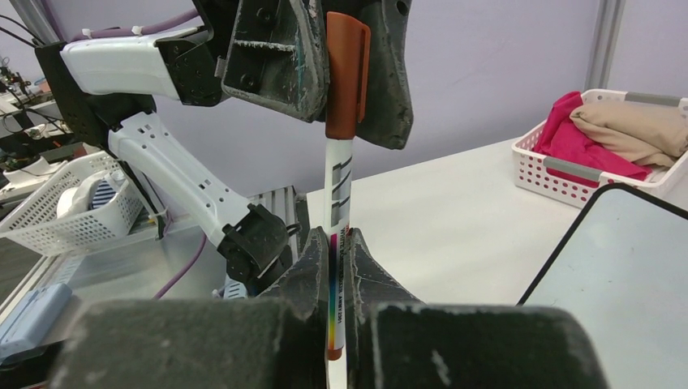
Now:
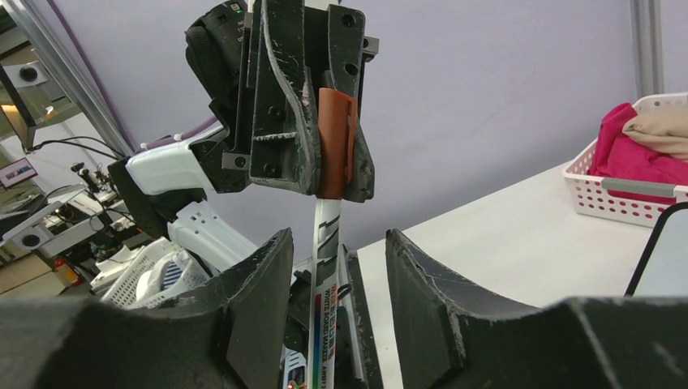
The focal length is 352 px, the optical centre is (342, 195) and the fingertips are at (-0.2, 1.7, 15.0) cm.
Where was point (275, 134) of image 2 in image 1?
[265, 42]
